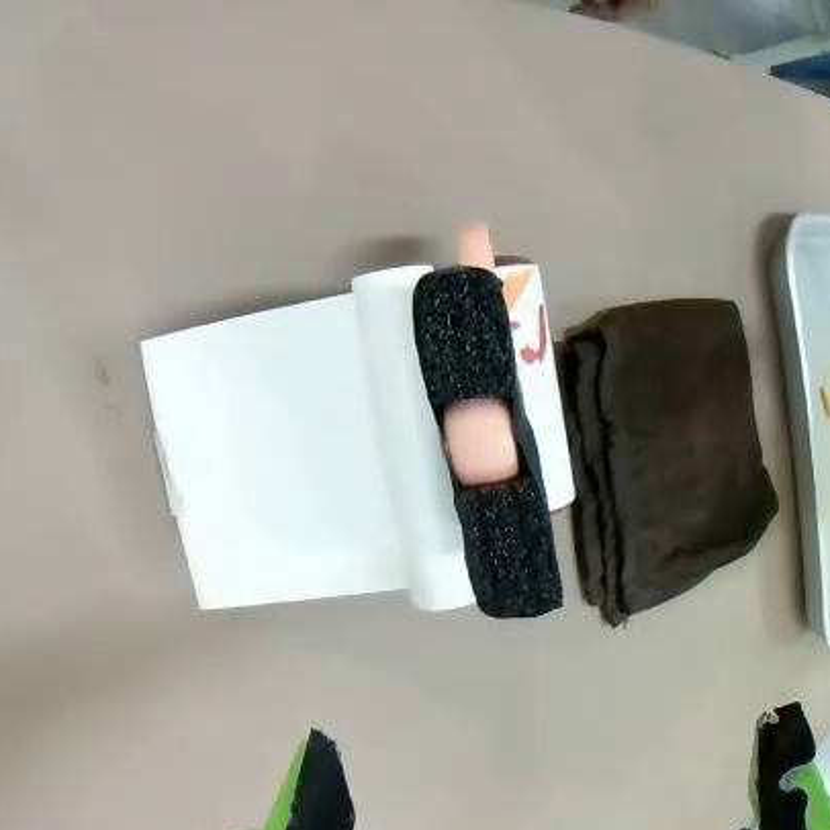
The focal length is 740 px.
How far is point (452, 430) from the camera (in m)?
0.163
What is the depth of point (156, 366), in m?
0.243
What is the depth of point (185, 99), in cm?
24.3
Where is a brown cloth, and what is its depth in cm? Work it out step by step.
Position in the image: (677, 501)
Opposite edges: (646, 303), (685, 590)
Size in the image = √((685 − 646)² + (590 − 303)²) = 290 px
Physical size ≈ 17.5 cm
Depth = focal length × physical size ÷ size in the image = 740 × 17.5 ÷ 290 = 44.7 cm
